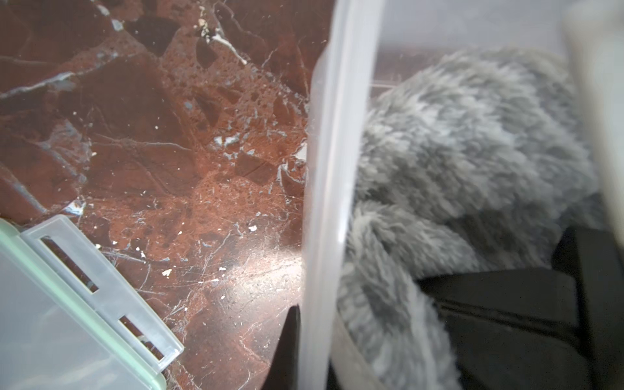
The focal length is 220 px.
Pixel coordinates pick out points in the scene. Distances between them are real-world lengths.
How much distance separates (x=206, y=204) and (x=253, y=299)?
0.306ft

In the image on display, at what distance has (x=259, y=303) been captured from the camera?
20.6cm

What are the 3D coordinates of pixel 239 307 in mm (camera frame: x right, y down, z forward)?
(-65, 98, 201)

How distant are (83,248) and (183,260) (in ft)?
0.219

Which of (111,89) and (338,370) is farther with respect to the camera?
(111,89)

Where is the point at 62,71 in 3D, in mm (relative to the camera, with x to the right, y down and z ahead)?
(-160, -75, 141)

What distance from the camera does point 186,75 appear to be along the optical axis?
15.9 cm

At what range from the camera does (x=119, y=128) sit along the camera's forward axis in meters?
0.154

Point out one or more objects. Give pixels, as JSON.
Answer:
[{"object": "lunch box", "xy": [337, 168]}, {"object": "grey cloth", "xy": [473, 135]}]

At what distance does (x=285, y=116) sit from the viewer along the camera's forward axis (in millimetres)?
182

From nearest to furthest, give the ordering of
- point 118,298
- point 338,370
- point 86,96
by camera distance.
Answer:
1. point 338,370
2. point 86,96
3. point 118,298

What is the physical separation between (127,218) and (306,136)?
0.500 feet

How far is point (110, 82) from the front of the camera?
14.9 centimetres

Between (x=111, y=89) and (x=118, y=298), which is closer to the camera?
(x=111, y=89)

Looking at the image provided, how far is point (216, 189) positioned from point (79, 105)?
100 mm

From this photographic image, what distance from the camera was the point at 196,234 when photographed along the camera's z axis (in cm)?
18.0

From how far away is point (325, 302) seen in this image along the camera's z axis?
65 millimetres

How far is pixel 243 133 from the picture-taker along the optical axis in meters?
0.176
